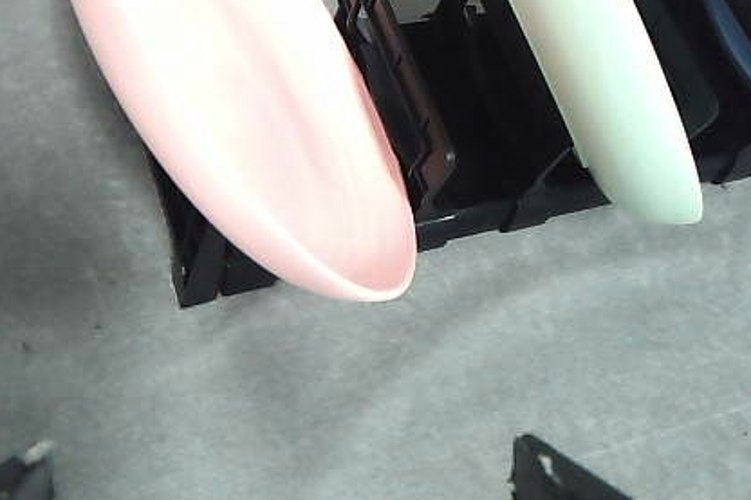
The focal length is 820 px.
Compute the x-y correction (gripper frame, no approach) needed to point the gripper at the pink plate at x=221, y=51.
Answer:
It's 24 mm to the left and 40 mm up in the gripper's frame.
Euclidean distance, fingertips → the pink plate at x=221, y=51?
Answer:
208 mm in a straight line.
